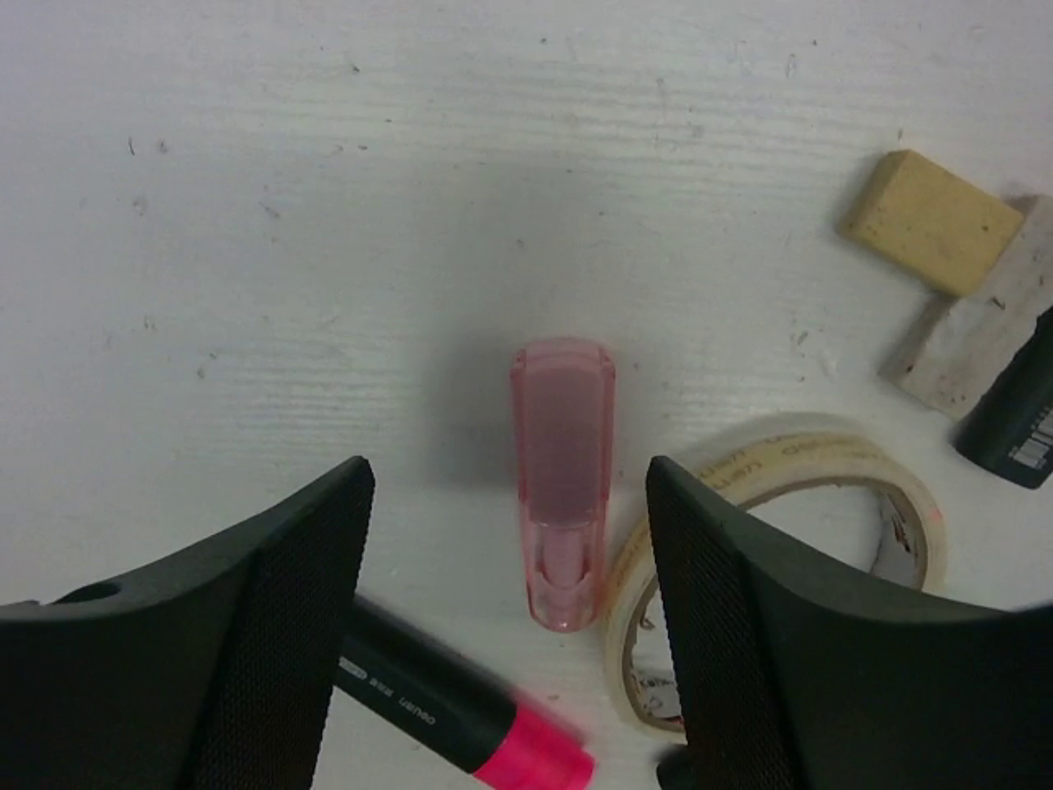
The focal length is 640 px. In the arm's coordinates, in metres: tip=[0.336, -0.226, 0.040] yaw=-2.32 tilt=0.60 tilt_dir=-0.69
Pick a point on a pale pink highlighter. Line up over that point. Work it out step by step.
Pale pink highlighter: pixel (560, 478)
Where the gripper would land: (510, 459)
Error right in the picture ≈ 0.014 m
Error up in the picture ≈ -0.001 m
Picture right, in the arm's axes = (cos(yaw), sin(yaw)) = (cos(-2.32), sin(-2.32)) = (-0.681, -0.732)
Picture up, in the arm's axes = (-sin(yaw), cos(yaw)) = (0.732, -0.681)
Move = error right × picture right + error up × picture up = 0.014 × (-0.681, -0.732) + (-0.001) × (0.732, -0.681) = (-0.010, -0.010) m
New position = tip + move = (0.336, -0.226) + (-0.010, -0.010) = (0.326, -0.236) m
Length of the move = √((-0.010)² + (-0.010)²) = 0.014 m
Lined up before moving (within 0.02 m)? 0.014 < 0.02, so yes
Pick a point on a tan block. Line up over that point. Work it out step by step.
Tan block: pixel (937, 219)
Where the gripper would land: (510, 459)
Error right in the picture ≈ 0.100 m
Error up in the picture ≈ 0.066 m
Picture right, in the arm's axes = (cos(yaw), sin(yaw)) = (cos(-2.32), sin(-2.32)) = (-0.681, -0.732)
Picture up, in the arm's axes = (-sin(yaw), cos(yaw)) = (0.732, -0.681)
Move = error right × picture right + error up × picture up = 0.100 × (-0.681, -0.732) + 0.066 × (0.732, -0.681) = (-0.020, -0.118) m
New position = tip + move = (0.336, -0.226) + (-0.020, -0.118) = (0.316, -0.344) m
Length of the move = √((-0.020)² + (-0.118)²) = 0.120 m
Lined up before moving (within 0.02 m)? 0.120 ≥ 0.02, so no
